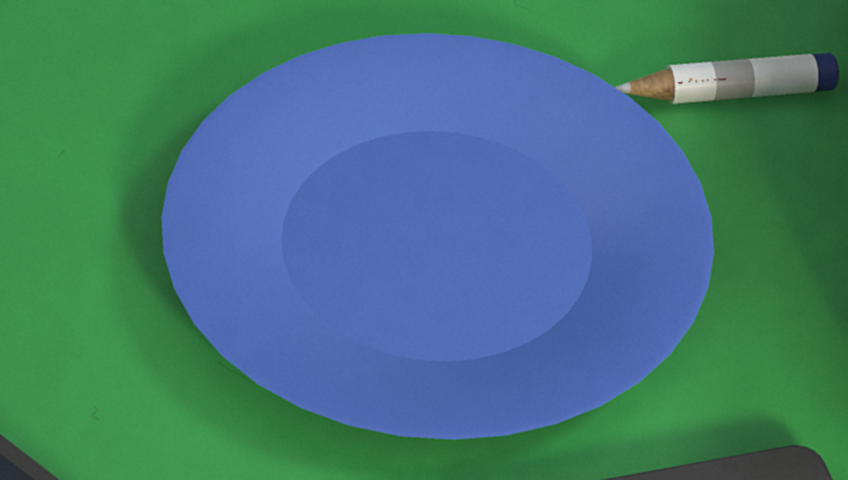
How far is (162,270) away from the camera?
30.09 inches

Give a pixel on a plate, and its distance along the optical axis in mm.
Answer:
(437,236), 778 mm

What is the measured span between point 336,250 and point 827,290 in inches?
7.65

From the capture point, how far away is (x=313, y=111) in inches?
31.98

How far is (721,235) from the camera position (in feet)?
2.595

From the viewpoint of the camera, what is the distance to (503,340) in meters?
0.743

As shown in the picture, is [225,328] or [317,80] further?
[317,80]

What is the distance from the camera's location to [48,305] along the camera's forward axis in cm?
75.0

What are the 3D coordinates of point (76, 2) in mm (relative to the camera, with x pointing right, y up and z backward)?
(-154, 105, -868)

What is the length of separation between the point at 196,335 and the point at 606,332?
15.5 centimetres

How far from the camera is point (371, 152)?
31.80 inches

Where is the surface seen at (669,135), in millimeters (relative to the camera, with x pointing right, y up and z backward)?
(101, 43, -804)

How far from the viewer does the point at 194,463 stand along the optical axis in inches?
27.68

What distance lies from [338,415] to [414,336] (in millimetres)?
57

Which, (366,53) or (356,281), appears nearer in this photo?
(356,281)

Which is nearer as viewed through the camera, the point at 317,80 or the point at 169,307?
the point at 169,307

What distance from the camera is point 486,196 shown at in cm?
79.4

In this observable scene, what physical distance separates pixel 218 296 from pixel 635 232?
6.59 inches
